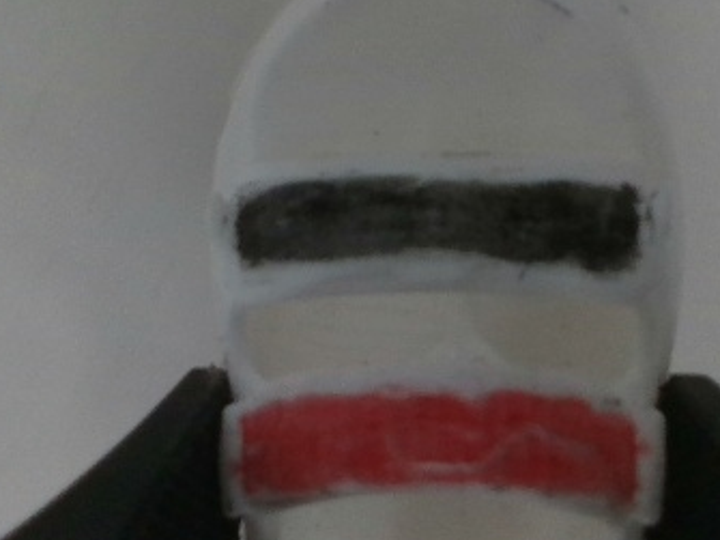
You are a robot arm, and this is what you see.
So how far away from us is the shoe located at x=437, y=246 in this picture? In inches, please. Roughly is fine. Tell me briefly.
=> Roughly 4in from the viewpoint.
